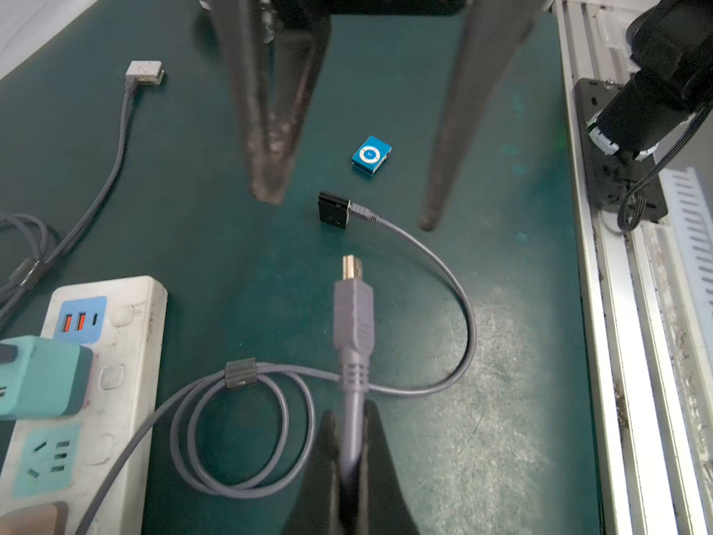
Depth-wise, of the spot at x=124, y=472 and the spot at x=631, y=81, the nearer is the spot at x=124, y=472.
The range from the camera to the spot at x=583, y=48 is 45.1 cm.
By my estimate, the spot at x=93, y=90 is 35.9 cm from the camera.
The spot at x=544, y=170 has a depth from the camera of 34.9 cm.
The real-world distance between the spot at x=141, y=209 and the spot at x=631, y=81 is approximately 50.7 cm.
